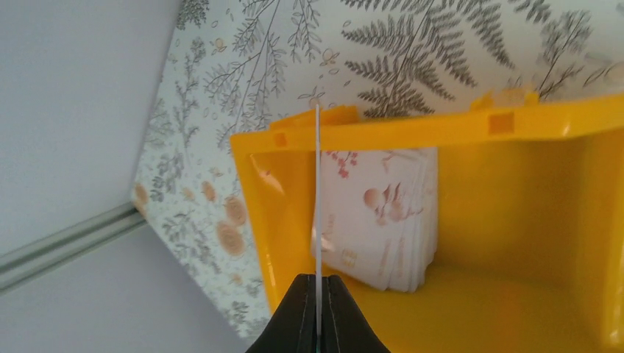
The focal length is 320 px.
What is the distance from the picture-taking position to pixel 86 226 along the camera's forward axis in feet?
1.317

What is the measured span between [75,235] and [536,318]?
18.47 inches

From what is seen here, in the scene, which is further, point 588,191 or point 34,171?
point 34,171

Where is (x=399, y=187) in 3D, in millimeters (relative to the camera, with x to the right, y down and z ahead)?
(44, 6, 164)

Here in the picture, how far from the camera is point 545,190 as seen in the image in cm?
16.3

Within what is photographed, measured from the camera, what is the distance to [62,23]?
8.22 inches

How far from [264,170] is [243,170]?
1.1cm

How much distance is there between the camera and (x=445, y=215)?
0.195 meters

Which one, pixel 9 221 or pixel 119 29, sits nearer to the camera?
pixel 119 29

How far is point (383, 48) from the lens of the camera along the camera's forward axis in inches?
7.25

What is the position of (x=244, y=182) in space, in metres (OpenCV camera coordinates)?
(-0.036, 0.003, 0.169)

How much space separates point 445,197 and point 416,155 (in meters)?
0.051

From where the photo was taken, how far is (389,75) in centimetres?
18.8

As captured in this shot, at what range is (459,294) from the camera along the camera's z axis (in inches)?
7.02

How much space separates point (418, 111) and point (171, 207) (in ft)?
1.013

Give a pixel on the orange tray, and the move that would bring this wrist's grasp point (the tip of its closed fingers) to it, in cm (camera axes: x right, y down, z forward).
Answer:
(455, 127), offset (4.6, -5.0, 1.1)

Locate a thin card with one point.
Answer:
(316, 198)

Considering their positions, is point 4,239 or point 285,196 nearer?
point 285,196

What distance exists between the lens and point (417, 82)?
18.0 cm
